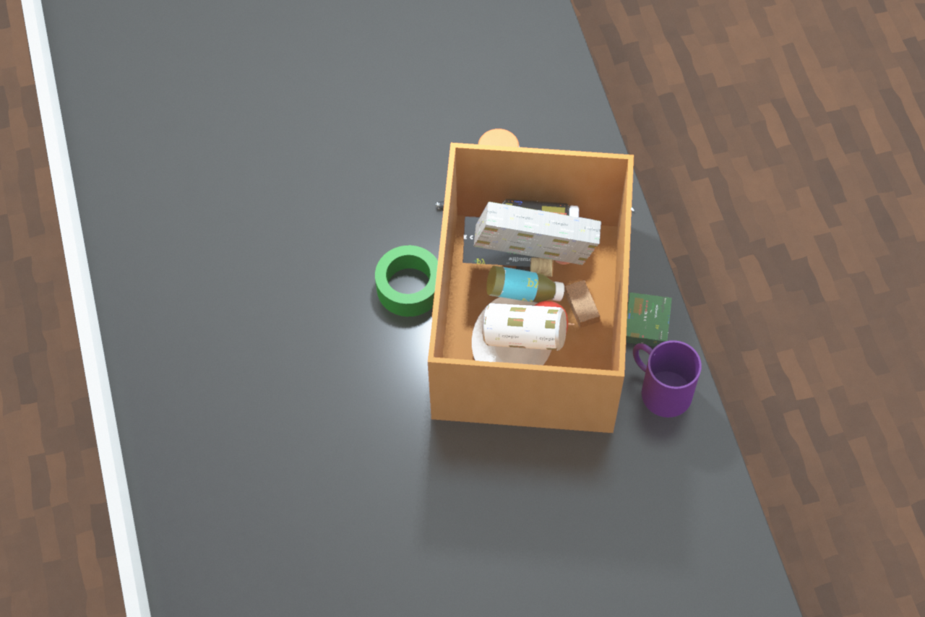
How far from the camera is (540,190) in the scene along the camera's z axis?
8.676 ft

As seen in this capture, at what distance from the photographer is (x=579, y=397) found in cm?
243.7

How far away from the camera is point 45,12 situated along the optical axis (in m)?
2.96

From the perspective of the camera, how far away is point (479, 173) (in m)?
2.61

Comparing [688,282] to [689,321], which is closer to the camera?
[689,321]

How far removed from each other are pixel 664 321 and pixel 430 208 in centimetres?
46.4

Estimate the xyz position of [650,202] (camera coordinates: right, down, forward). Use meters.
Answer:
(0.429, -0.241, 3.538)

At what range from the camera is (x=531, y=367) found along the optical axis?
2364mm

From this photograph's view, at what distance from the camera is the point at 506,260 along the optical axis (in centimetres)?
255.1

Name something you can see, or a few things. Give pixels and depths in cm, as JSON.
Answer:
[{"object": "cylinder", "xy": [542, 266], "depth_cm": 251.5}, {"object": "mug", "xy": [668, 377], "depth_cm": 259.2}]

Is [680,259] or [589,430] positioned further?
[680,259]

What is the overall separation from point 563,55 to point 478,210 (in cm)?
38.8

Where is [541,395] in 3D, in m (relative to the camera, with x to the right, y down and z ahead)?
(0.124, 0.137, 2.444)

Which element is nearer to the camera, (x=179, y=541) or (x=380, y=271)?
(x=179, y=541)

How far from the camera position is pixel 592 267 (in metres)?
2.69

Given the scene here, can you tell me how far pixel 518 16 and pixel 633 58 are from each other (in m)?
0.84

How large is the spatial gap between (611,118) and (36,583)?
4.851 feet

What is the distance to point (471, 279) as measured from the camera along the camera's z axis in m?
2.68
